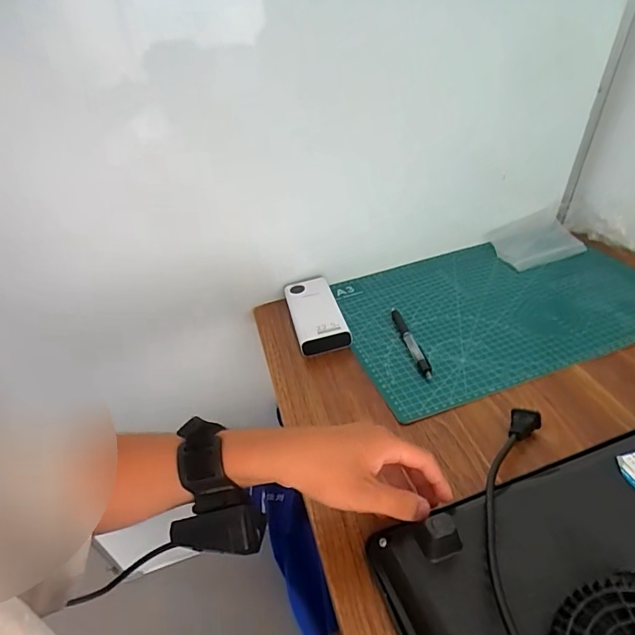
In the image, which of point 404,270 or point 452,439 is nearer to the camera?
point 452,439

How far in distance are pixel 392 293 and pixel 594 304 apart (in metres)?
0.272

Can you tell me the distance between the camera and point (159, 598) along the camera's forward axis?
1.131m

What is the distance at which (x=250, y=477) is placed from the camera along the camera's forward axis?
0.333 metres

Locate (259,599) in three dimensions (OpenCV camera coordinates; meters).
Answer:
(-0.148, 0.721, 1.155)

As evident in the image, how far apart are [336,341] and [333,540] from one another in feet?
0.843

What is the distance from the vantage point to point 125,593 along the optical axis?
3.696 feet

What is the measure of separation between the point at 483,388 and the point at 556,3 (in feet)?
1.483

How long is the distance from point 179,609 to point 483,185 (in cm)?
119.4

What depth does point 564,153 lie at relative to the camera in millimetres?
719

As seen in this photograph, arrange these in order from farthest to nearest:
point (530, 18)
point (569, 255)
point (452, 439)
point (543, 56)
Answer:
point (569, 255) > point (543, 56) > point (530, 18) > point (452, 439)

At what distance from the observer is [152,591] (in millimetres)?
1133

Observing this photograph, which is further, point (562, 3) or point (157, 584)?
point (157, 584)

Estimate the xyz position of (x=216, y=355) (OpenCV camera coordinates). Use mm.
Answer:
(-178, 68, 796)

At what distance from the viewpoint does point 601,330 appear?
0.571 m

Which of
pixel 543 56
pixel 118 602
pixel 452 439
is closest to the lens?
pixel 452 439

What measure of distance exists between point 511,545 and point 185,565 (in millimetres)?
1058

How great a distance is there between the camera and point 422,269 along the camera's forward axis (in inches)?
29.18

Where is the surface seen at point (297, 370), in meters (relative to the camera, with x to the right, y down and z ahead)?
(-0.025, 0.067, 0.575)

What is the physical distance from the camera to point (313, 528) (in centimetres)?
39.7

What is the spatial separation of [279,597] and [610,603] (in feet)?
3.508

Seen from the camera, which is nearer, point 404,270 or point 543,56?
point 543,56

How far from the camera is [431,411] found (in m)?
0.493
